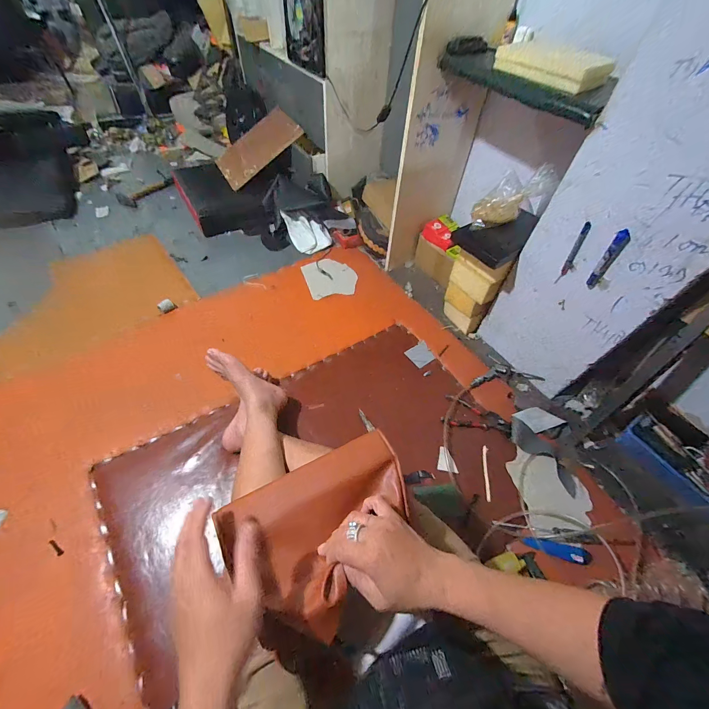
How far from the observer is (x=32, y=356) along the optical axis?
3.168 ft

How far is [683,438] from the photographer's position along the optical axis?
2.681 ft

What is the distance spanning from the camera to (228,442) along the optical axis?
2.674ft

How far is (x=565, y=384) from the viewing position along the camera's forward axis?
88.9cm

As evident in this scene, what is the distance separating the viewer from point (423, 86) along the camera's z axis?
0.800m

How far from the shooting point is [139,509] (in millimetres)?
735

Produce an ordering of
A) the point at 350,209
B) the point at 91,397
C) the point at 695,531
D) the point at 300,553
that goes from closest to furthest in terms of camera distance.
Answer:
the point at 300,553, the point at 695,531, the point at 91,397, the point at 350,209

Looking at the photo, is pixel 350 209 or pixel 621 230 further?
pixel 350 209

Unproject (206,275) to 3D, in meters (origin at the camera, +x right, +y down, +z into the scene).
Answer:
(-0.573, -0.304, 1.202)

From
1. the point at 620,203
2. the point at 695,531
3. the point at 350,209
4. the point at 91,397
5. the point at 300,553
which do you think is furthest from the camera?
the point at 350,209

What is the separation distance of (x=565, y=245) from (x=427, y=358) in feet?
1.569

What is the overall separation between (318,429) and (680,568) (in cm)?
88.1

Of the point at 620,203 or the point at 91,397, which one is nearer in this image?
the point at 620,203

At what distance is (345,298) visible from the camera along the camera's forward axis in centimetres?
117.8

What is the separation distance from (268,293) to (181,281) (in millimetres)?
332

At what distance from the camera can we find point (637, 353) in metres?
0.782

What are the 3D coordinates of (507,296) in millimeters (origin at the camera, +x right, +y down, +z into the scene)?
(455, -172, 921)

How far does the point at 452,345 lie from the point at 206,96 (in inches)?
73.35

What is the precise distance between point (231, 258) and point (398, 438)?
968 millimetres

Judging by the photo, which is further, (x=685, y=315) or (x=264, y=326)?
(x=264, y=326)

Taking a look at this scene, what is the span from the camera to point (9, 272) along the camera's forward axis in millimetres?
1171

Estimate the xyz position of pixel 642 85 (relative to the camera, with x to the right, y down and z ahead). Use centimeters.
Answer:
(47.9, -44.7, 51.6)

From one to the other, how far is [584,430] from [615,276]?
0.451 m
